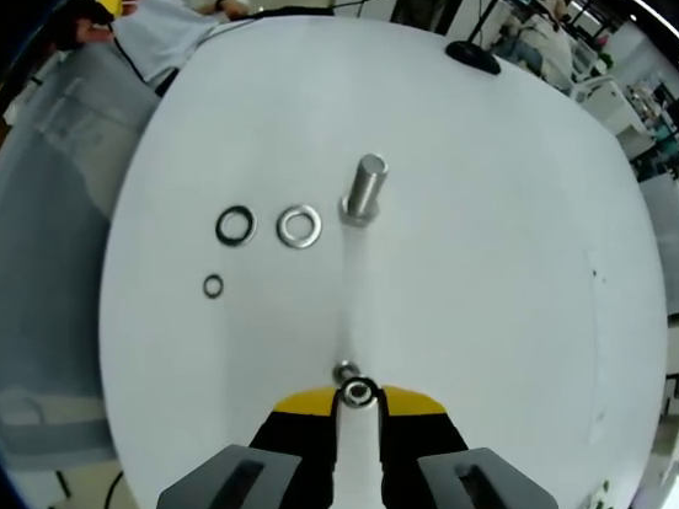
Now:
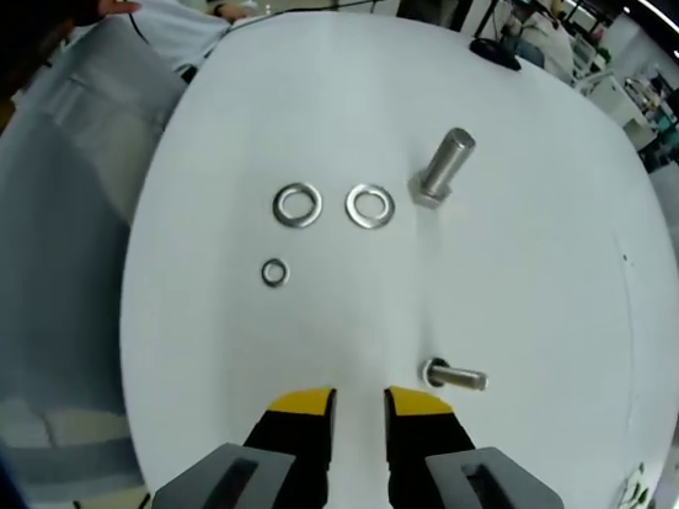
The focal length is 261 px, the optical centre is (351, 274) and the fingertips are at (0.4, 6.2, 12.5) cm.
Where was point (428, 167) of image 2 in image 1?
[350, 190]
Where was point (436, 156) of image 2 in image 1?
[355, 181]
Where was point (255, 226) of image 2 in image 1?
[199, 244]
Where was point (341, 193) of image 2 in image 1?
[274, 214]
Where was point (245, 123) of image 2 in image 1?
[200, 145]
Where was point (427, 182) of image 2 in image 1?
[352, 204]
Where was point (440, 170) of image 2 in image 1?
[362, 193]
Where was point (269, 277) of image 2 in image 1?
[209, 290]
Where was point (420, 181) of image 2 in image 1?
[346, 203]
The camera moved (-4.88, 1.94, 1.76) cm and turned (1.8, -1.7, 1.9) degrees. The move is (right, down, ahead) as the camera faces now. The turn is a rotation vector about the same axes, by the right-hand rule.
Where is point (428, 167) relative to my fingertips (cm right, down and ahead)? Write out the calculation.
Match in image 1: (350, 190)
Lens distortion: too large to triangulate
Depth ~ 16.4 cm
Right of the camera ~ 5.3 cm
Down from the camera ~ -7.4 cm
From the fingertips = (right, down, depth) - fingertips = (5.3, -7.4, 16.4) - (0.4, 6.2, 12.5) = (4.9, -13.6, 3.9) cm
Would closing now pinch that exact spot? no
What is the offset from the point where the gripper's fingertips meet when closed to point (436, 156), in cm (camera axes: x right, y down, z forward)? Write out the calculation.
Match in image 1: (355, 181)
Lens distortion: too large to triangulate
Depth ~ 15.1 cm
Right of the camera ~ 5.5 cm
Down from the camera ~ -7.6 cm
From the fingertips = (right, down, depth) - fingertips = (5.5, -7.6, 15.1) - (0.4, 6.2, 12.5) = (5.1, -13.8, 2.6) cm
Would closing now pinch that exact spot? no
